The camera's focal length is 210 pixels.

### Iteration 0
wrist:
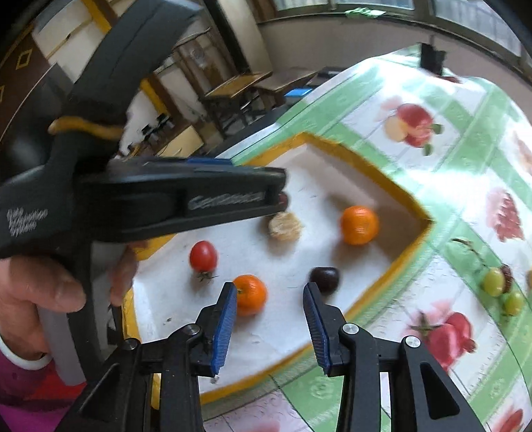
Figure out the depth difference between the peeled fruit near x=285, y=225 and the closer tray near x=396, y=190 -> 42 mm.
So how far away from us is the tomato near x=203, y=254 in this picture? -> Somewhere near 204 mm.
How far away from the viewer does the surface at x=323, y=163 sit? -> The camera is 249 mm from the surface at x=323, y=163.

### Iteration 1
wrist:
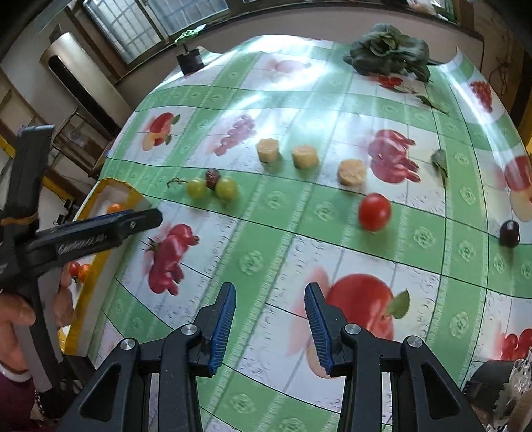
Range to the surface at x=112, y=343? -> Estimated at 193 mm.
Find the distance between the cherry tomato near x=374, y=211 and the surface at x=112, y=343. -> I get 350 mm.
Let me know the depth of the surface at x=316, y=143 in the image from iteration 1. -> Approximately 244 mm.
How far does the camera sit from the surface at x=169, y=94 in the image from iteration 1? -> I'd estimate 386 mm.
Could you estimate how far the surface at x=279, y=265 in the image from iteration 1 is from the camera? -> The depth is 185 mm.
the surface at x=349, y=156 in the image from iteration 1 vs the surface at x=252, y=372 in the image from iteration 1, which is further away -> It would be the surface at x=349, y=156 in the image from iteration 1.
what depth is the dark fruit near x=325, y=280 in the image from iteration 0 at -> I'd say 162 mm.
